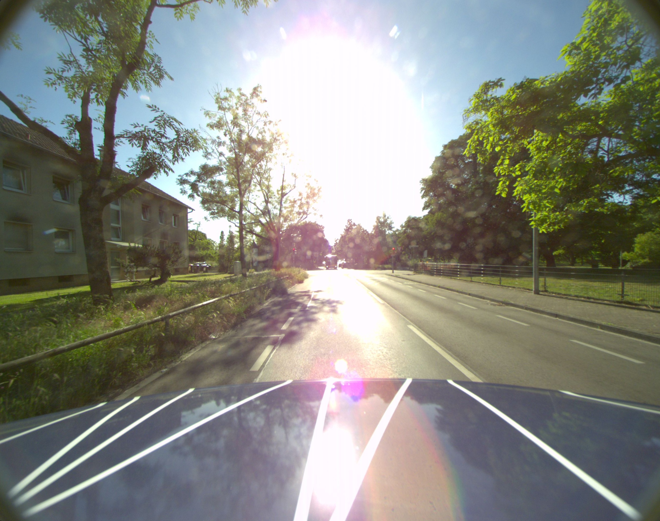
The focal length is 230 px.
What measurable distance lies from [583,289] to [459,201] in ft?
60.7

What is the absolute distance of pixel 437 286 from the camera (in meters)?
14.5

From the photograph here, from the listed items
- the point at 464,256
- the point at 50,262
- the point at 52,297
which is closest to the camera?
the point at 52,297

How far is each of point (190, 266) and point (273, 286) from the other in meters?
21.1

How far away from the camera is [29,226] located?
36.8 ft

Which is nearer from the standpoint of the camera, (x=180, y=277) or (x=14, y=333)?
(x=14, y=333)

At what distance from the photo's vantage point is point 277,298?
11.0 metres

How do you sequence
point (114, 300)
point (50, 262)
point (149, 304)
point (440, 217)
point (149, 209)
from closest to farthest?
point (114, 300) < point (149, 304) < point (50, 262) < point (149, 209) < point (440, 217)

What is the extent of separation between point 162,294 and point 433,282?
15.7 metres

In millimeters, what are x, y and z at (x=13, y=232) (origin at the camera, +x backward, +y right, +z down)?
(-10778, -14766, -1425)

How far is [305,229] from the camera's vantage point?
201 feet

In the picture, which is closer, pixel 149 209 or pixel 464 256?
pixel 149 209

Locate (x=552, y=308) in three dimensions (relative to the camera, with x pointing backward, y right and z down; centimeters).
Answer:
(-773, 736, 152)

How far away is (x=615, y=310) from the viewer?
6945 mm

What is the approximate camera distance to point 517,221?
19381mm

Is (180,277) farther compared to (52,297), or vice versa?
(180,277)

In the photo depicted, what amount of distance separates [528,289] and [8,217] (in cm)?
2423

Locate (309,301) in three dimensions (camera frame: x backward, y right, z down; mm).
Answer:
(-9783, -935, 1616)

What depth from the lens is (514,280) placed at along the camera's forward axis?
1358 centimetres

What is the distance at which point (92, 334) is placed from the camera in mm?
4089

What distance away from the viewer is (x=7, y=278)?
10.4 meters

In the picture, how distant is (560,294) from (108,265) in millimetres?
24602

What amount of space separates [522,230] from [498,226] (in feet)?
9.59
